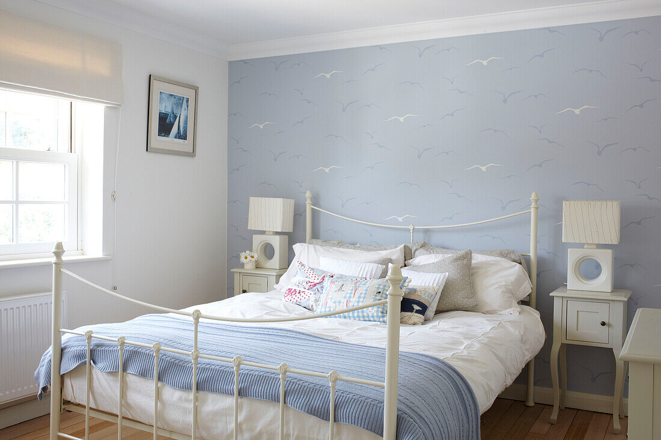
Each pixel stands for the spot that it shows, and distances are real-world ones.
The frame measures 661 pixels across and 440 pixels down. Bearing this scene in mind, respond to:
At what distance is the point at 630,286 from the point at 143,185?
3.09 metres

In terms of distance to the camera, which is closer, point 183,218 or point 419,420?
point 419,420

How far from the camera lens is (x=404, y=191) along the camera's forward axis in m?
3.74

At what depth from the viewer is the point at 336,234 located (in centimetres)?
399

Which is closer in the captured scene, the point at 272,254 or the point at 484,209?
the point at 484,209

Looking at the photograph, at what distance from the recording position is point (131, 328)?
2.34m

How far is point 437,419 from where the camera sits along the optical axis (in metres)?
1.66

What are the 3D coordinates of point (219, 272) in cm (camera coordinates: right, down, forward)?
(-88, 42, 434)

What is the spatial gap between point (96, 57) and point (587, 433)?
3.48 metres

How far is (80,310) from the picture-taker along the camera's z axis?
3.26 metres

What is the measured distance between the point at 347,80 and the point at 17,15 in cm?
206

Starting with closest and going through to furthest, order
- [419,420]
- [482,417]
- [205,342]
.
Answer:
[419,420], [205,342], [482,417]

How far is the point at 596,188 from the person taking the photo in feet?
10.6

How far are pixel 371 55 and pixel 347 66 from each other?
0.65ft

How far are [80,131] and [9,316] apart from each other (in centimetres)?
121

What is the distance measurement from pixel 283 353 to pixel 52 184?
2098mm

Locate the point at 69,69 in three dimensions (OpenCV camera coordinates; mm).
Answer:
(-1472, -847, 3082)

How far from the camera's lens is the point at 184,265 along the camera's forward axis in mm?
4020

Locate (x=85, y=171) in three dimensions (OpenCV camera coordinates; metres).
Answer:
(-1.54, -0.30, 3.43)

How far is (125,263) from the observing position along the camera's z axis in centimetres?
354

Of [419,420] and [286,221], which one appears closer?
[419,420]

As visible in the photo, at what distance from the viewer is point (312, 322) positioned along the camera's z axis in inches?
104

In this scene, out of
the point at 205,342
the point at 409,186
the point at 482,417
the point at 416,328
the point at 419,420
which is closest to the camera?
the point at 419,420
